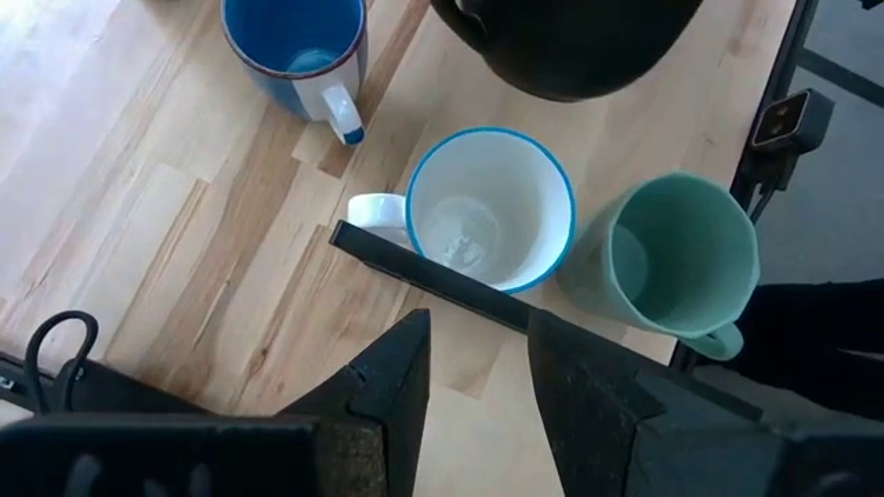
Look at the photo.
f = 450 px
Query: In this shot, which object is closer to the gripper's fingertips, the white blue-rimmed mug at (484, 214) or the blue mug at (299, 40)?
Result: white blue-rimmed mug
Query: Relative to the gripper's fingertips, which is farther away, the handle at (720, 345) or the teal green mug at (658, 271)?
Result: teal green mug
